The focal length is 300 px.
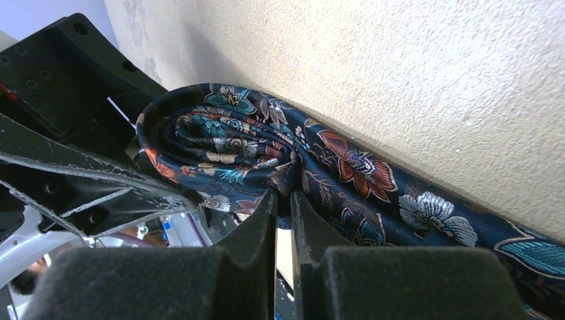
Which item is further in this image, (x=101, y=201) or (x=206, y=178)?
(x=101, y=201)

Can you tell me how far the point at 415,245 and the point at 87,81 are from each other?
0.696 feet

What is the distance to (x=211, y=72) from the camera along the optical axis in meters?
0.206

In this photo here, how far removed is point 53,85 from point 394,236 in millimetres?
203

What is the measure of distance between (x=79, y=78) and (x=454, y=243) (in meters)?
0.222

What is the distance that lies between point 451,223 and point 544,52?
4.7 cm

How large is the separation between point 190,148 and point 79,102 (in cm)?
9.2

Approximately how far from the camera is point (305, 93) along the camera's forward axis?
0.127 meters

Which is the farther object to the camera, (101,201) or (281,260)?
(281,260)

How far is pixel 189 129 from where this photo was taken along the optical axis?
0.164m

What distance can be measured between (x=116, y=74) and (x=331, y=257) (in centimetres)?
19.9

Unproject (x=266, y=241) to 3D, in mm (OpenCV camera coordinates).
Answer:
(-4, 23, 82)

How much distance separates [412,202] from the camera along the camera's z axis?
0.304 ft

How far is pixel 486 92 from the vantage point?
0.069 meters

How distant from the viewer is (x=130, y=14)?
13.75 inches

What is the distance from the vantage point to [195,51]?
0.218 meters

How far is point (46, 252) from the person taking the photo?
356 mm

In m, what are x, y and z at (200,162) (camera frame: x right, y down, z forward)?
(-0.041, 0.001, 0.148)

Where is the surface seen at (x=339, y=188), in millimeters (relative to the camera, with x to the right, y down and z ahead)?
(23, 11, 117)

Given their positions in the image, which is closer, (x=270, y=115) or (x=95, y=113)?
(x=270, y=115)

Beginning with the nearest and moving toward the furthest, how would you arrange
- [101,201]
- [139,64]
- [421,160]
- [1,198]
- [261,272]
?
[261,272] < [421,160] < [101,201] < [1,198] < [139,64]

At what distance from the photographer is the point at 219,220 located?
0.337 meters

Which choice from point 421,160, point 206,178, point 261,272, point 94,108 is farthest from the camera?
point 94,108
